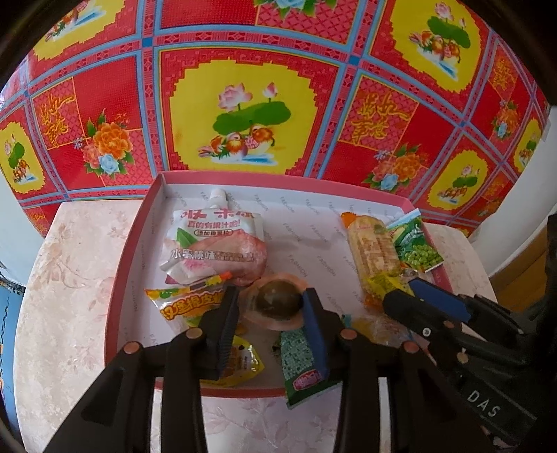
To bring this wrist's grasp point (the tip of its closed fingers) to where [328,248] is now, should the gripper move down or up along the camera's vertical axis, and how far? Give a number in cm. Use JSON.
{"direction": "up", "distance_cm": 2.5}

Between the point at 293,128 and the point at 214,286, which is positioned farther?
the point at 293,128

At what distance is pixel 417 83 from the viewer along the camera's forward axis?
0.367ft

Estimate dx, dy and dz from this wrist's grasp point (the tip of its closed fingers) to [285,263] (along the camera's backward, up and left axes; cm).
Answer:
(-4.5, 1.4, -1.3)

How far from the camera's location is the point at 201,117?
0.141 meters

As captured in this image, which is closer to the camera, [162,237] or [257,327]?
[257,327]

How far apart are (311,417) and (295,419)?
0.037 ft

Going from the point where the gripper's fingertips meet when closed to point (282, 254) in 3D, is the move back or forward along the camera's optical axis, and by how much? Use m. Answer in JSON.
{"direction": "forward", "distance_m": 0.049}

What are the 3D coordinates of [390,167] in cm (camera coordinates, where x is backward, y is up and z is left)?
(-19.1, 7.5, -12.8)

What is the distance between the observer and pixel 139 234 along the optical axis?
143mm

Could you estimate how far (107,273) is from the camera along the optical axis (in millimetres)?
140

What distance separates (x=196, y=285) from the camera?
0.114m

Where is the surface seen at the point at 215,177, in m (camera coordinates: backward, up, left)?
(-0.188, 0.056, 0.050)

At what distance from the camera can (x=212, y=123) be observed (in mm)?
147

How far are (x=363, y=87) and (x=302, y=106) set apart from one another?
0.054 m

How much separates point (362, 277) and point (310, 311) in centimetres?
9.5

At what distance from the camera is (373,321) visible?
129mm

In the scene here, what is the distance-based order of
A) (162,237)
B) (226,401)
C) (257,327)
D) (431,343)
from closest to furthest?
(431,343) → (226,401) → (257,327) → (162,237)

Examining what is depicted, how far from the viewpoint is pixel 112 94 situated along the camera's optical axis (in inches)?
4.07

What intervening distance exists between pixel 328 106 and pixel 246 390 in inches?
7.93

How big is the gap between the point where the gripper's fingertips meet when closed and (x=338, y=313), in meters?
0.066

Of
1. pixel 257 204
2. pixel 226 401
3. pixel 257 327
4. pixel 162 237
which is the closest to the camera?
pixel 226 401

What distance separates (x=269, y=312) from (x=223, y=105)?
14.7 centimetres

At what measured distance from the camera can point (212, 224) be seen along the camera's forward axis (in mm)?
148

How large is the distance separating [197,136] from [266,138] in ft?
0.188

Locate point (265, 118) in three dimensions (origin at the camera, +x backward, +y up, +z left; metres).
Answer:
(-0.148, 0.094, 0.003)
